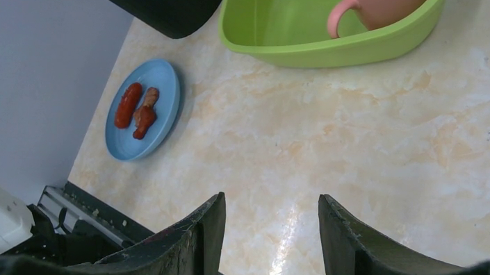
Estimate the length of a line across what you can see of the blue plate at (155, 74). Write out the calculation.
True size ≈ 19.4 cm
Edges: (119, 159), (167, 63)
Size in pixels = √((167 − 119)² + (159 − 63)²) = 107 px
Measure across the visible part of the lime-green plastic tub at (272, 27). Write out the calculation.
True size ≈ 24.9 cm
Edges: (219, 28), (432, 28)
Size in pixels = 432 − 219 = 213 px
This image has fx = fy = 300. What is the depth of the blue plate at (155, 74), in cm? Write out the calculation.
Depth = focal length × true size / size in pixels = 300 × 19.4 / 107 = 54.4 cm
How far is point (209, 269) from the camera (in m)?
0.110
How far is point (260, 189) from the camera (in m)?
0.386
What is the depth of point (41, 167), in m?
0.686
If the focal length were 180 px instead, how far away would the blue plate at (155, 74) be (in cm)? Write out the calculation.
Depth = focal length × true size / size in pixels = 180 × 19.4 / 107 = 32.6 cm
